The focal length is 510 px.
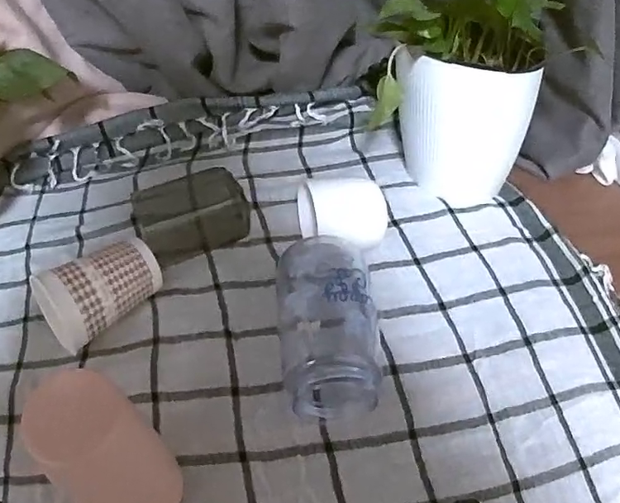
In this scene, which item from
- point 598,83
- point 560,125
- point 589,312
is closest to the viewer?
point 589,312

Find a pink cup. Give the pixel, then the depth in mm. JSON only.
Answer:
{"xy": [97, 452], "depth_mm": 212}

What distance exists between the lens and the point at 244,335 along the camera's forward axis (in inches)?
15.15

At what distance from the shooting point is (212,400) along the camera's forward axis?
0.34 m

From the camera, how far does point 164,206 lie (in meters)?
0.43

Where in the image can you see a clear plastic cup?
(329,328)

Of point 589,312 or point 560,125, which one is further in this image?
point 560,125

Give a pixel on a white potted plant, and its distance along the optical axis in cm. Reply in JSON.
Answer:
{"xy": [469, 121], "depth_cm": 42.9}

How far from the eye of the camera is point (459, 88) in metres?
0.41

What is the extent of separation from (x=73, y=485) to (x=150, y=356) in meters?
0.16

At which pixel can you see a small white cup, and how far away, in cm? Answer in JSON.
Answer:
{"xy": [341, 211], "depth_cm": 40.7}

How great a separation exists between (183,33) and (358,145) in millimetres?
228

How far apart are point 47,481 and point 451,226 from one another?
40.7cm

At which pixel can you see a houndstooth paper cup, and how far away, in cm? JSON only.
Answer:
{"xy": [97, 291], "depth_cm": 35.8}

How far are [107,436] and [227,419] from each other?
12.7cm

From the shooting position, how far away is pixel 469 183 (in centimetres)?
48.7

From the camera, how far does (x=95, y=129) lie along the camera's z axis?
1.826ft

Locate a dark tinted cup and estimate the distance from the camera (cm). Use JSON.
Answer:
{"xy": [193, 220], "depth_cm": 42.6}

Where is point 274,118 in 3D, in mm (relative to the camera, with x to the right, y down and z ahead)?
(-38, -158, 589)

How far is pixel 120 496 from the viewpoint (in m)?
0.23

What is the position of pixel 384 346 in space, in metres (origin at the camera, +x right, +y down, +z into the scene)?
(0.057, 0.070, 0.377)

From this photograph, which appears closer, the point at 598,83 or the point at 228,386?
the point at 228,386

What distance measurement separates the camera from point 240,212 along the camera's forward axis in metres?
0.44
